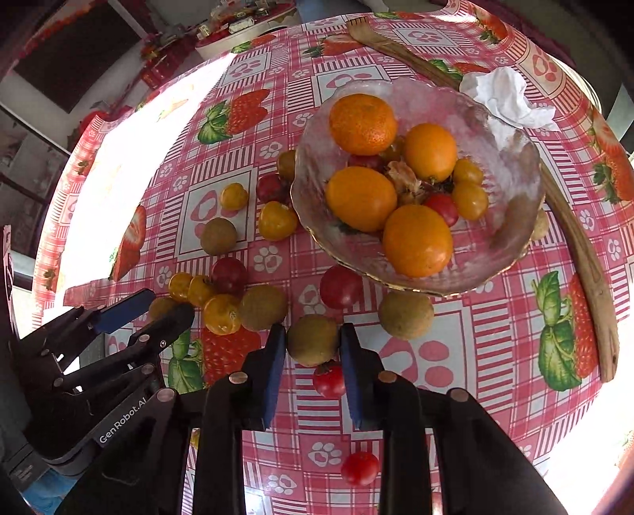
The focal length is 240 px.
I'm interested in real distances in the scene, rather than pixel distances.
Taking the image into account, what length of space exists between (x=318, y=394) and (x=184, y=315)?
10.1 cm

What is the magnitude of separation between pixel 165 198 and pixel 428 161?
0.742 feet

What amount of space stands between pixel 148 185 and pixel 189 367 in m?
0.203

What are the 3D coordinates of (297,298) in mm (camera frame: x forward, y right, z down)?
(140, -8, 16)

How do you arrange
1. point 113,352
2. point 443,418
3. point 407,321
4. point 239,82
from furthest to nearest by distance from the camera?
point 239,82 > point 113,352 > point 407,321 > point 443,418

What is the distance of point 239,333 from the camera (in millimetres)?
144

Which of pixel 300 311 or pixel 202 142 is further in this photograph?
pixel 202 142

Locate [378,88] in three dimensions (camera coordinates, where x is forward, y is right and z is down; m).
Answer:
(0.105, 0.038, -0.102)

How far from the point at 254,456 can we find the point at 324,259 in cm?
13.6

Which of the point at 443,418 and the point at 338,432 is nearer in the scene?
the point at 443,418

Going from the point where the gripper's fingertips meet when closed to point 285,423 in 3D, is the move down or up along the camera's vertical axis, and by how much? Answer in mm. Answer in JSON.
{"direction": "down", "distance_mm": 53}

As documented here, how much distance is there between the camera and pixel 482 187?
0.111 metres

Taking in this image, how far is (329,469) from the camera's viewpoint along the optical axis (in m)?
0.108

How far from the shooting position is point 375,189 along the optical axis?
0.109 metres

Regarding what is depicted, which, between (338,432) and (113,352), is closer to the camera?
(338,432)

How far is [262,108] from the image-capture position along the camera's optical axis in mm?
198

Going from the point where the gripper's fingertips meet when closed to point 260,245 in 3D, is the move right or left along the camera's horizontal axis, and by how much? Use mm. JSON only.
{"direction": "left", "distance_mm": 34}

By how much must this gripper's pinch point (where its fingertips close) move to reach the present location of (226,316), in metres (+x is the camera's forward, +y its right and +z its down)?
(0.001, -0.049, -0.010)

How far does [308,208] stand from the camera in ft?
0.355

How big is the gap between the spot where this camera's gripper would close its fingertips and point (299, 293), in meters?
0.027

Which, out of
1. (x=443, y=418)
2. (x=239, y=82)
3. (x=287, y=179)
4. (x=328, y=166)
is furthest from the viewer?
(x=239, y=82)

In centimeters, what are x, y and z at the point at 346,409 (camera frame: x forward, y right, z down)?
(11.7, 2.0, 7.6)

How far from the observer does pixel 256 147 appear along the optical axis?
183 mm

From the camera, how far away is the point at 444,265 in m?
0.099

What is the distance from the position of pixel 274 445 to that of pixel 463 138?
22.2cm

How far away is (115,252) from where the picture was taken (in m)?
0.210

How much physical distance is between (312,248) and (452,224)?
0.082 metres
